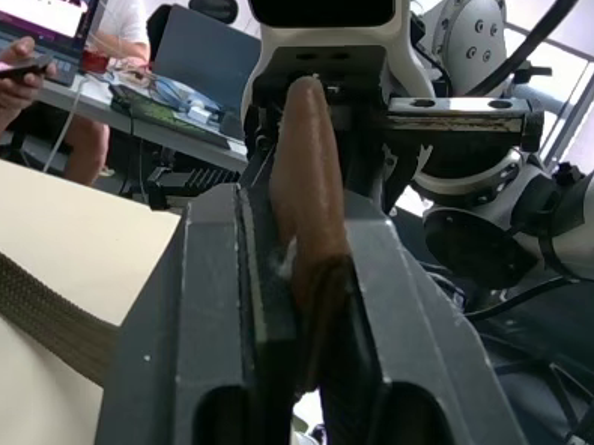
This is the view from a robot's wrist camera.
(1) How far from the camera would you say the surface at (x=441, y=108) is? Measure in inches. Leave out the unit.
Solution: 6.9
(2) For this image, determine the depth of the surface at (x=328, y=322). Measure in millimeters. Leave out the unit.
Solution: 68
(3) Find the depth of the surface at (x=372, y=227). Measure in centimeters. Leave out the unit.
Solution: 7.5
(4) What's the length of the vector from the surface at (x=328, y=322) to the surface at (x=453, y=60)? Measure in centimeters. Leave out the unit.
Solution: 25.2
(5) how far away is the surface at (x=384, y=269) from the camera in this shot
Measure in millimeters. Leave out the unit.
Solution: 69
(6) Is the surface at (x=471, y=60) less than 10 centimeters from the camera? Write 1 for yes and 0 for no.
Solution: 0
